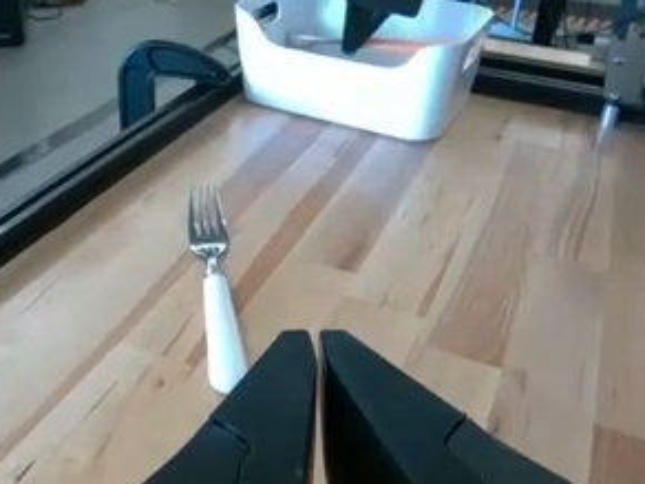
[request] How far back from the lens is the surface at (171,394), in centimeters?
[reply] 33.1 cm.
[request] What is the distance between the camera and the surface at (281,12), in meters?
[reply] 0.676 m.
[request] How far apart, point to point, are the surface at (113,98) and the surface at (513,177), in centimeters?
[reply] 270.0 cm.
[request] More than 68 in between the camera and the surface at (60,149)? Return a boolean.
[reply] True
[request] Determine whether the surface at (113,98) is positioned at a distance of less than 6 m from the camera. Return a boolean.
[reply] True
